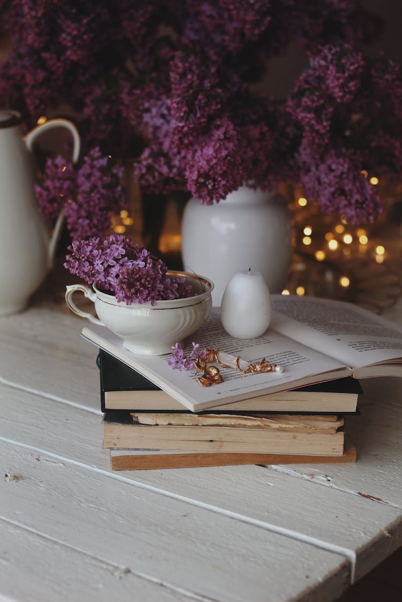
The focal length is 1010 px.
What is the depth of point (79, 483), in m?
0.79
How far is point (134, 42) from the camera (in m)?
1.08
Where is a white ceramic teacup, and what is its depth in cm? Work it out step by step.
Location: (149, 317)
Endpoints: (74, 312), (209, 313)
Apparent size = √((209 − 74)² + (313 − 312)²) = 135 px
Physical size ≈ 10.8 cm
Depth = focal length × physical size / apparent size = 1010 × 10.8 / 135 = 80.8 cm
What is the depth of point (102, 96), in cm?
109.6
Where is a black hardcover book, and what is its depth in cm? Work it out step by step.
Location: (156, 399)
Endpoints: (102, 389), (355, 403)
Apparent size = √((355 − 102)² + (403 − 389)²) = 253 px
Physical size ≈ 20.0 cm
Depth = focal length × physical size / apparent size = 1010 × 20.0 / 253 = 79.8 cm
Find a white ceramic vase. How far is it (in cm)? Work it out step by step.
Location: (238, 239)
Endpoints: (183, 242), (291, 234)
Apparent size = √((291 − 183)² + (242 − 234)²) = 108 px
Physical size ≈ 11.9 cm
Depth = focal length × physical size / apparent size = 1010 × 11.9 / 108 = 111.3 cm
